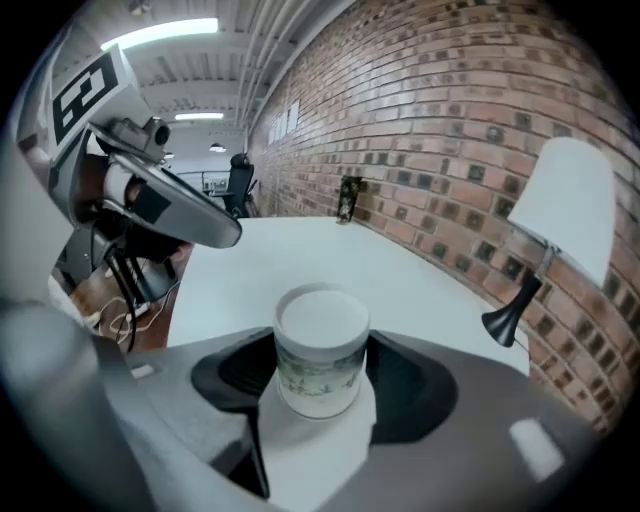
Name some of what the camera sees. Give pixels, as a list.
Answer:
- cup (320, 345)

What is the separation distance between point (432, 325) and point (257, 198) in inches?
140.00

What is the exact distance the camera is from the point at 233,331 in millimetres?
164

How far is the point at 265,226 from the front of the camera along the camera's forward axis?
482mm

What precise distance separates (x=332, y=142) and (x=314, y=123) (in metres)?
0.330

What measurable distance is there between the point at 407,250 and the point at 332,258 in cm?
29.3

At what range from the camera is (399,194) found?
47.8 cm

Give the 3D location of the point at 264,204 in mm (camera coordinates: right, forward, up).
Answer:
(-992, 2460, 878)

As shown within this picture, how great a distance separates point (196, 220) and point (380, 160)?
0.639 metres

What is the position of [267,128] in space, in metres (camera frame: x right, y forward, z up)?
(-0.890, 1.976, 2.088)

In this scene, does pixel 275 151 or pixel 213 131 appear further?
pixel 213 131

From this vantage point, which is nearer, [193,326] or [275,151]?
[193,326]

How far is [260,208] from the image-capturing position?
285.0cm

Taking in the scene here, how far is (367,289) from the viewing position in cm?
27.8

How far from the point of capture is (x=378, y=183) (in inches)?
21.50

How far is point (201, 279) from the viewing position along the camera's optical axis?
228 mm

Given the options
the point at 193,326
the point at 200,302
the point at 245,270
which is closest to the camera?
the point at 193,326

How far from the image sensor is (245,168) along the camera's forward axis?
135.1 centimetres
